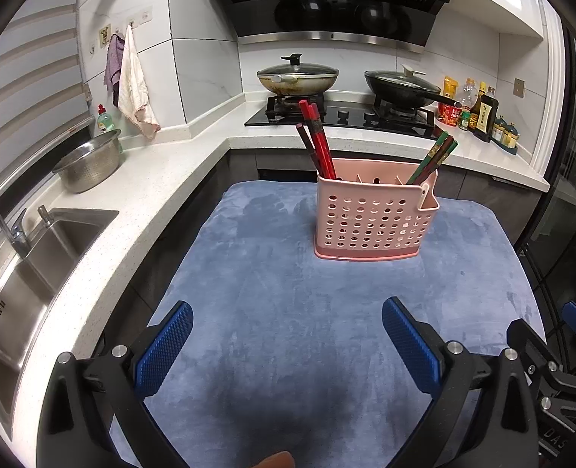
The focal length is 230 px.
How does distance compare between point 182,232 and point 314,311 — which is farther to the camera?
point 182,232

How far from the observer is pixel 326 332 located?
27.9 cm

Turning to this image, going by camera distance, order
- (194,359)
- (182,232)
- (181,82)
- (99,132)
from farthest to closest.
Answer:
(99,132), (181,82), (182,232), (194,359)

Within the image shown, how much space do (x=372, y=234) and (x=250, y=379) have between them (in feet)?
0.841

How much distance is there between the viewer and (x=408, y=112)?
0.744 meters

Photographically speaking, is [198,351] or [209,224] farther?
[209,224]

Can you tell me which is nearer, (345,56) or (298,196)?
(298,196)

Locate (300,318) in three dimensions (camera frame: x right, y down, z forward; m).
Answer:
(0.017, 0.113, 0.297)

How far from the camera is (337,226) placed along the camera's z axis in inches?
12.63

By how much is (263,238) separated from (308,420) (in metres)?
0.299

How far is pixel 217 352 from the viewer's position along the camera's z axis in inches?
10.37

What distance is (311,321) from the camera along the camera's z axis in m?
0.293

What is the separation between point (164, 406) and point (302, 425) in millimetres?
172

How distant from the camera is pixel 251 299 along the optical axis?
32.1cm

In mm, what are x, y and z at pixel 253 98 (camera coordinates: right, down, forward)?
(-181, -713, 1064)

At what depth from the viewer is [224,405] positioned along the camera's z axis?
21.2 centimetres

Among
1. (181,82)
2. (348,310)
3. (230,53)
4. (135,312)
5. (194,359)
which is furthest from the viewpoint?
(230,53)

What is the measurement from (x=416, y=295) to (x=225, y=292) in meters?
0.288

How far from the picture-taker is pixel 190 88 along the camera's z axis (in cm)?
60.8

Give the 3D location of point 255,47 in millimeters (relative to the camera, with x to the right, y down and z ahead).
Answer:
(-159, -926, 873)

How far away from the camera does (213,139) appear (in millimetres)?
644

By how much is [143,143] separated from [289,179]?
22.07 inches

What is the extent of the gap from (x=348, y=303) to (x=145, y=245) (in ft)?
1.144
